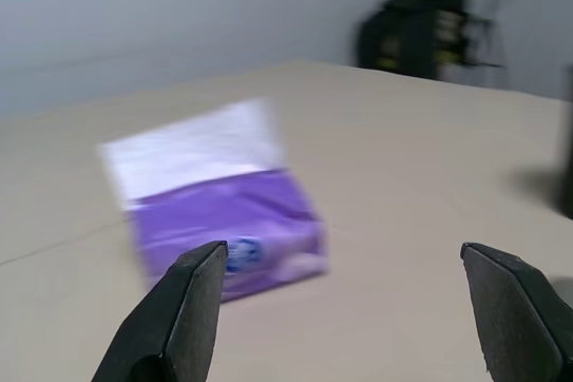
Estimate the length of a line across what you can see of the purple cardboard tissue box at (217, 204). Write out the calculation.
Real span ≈ 12.6 cm
Edge pixels: (191, 119), (245, 294)
Span in pixels = √((245 − 191)² + (294 − 119)²) = 183 px
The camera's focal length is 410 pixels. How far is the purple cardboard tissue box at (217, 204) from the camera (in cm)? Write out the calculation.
Depth = focal length × real span ÷ span in pixels = 410 × 12.6 ÷ 183 = 28.2 cm
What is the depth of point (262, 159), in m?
0.29
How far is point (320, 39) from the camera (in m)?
1.68
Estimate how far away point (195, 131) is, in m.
0.28
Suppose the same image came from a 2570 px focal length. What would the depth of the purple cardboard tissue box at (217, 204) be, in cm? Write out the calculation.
Depth = focal length × real span ÷ span in pixels = 2570 × 12.6 ÷ 183 = 177.0 cm
